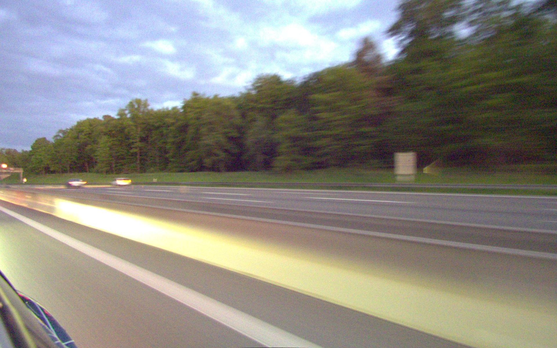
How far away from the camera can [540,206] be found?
488 inches

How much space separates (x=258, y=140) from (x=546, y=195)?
34140 millimetres

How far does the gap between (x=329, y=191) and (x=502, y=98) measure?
15.6 meters

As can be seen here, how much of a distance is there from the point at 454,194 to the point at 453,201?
5.43 meters

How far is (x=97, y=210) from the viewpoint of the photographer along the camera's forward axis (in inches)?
347

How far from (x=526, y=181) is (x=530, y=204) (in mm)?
13574

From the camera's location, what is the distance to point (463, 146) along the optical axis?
1280 inches

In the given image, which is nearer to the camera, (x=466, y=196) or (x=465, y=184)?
(x=466, y=196)

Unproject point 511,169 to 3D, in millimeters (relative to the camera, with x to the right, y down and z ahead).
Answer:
(21206, -286, 25868)

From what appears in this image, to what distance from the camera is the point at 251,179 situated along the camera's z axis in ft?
146

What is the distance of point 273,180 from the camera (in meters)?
41.5

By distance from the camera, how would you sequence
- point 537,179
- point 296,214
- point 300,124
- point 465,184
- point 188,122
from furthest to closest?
point 188,122
point 300,124
point 537,179
point 465,184
point 296,214

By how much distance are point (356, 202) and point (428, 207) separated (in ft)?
11.8

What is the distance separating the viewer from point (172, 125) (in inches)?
3091

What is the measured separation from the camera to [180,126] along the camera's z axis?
70.9 metres

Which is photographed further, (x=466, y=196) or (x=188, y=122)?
(x=188, y=122)

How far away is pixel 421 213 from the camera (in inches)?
422

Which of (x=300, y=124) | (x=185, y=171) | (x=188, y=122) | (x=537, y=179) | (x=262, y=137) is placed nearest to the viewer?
(x=537, y=179)

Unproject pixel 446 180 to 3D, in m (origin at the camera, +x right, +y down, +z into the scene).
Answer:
(16.32, 0.68, 27.40)

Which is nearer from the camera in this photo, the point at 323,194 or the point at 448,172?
the point at 323,194

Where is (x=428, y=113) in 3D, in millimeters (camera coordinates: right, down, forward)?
(16381, -6139, 30720)

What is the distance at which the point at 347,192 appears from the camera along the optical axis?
2358 cm

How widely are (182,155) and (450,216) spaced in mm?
74654
